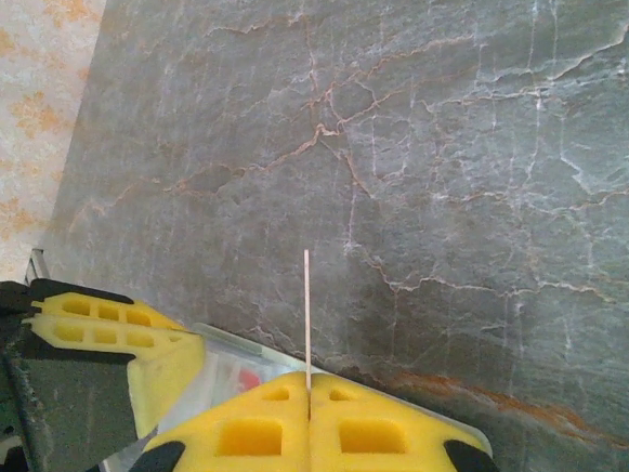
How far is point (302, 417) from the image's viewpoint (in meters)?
0.071

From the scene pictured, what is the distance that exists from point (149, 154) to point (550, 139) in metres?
0.278

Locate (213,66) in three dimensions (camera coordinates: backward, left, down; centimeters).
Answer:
(-25.9, 6.2, -10.4)

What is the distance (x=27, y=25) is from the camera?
1.633 ft

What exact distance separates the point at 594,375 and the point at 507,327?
0.072 feet

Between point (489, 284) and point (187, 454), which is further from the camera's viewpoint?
point (489, 284)

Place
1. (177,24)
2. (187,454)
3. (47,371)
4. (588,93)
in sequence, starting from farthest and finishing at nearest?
(177,24)
(47,371)
(588,93)
(187,454)

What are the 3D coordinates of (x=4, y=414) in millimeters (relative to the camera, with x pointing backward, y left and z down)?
(-131, 97, 56)

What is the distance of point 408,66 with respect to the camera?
14.9 centimetres

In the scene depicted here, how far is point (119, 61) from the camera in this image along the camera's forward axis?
0.411 metres

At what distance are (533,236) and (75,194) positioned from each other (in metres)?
0.477

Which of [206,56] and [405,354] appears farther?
[206,56]

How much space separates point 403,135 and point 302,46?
82 millimetres

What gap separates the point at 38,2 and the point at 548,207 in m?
0.612

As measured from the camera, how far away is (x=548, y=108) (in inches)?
4.44

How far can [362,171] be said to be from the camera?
6.23 inches

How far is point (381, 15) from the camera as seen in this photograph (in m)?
0.162

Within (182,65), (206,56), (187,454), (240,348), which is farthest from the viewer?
(182,65)

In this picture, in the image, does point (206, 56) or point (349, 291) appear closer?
point (349, 291)

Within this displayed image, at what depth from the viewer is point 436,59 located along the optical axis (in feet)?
0.463

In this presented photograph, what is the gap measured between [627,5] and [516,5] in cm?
2.9

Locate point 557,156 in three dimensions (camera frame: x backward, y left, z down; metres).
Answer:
(-0.110, -0.063, -0.021)

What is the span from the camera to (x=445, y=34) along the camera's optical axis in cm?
14.0
